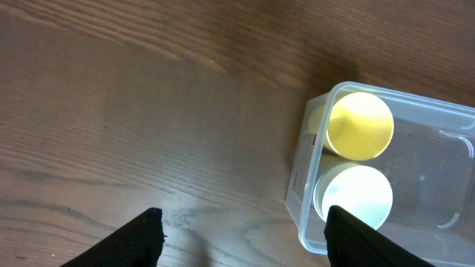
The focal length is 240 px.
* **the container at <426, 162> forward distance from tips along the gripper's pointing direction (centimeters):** 24.1
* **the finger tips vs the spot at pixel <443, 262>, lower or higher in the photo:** higher
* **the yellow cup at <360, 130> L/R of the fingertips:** right
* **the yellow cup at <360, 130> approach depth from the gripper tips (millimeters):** 213
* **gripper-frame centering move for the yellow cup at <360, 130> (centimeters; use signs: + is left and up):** [-15.7, -6.1]
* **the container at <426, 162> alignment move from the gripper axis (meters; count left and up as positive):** [-0.288, -0.129]
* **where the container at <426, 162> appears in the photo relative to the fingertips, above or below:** above
